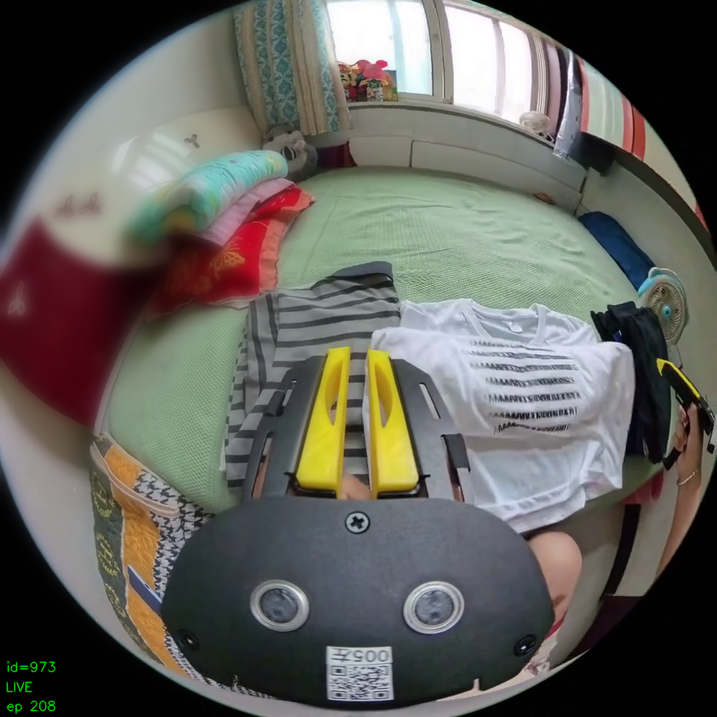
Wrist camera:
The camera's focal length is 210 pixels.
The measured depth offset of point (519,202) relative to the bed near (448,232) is 21.5 cm.
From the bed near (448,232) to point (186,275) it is 76.1 cm.
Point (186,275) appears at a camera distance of 42.4 cm.
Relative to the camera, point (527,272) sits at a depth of 43.5 cm.
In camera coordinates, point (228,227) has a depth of 42.2 cm.
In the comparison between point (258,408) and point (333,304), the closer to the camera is point (258,408).
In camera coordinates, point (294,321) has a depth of 34.7 cm.
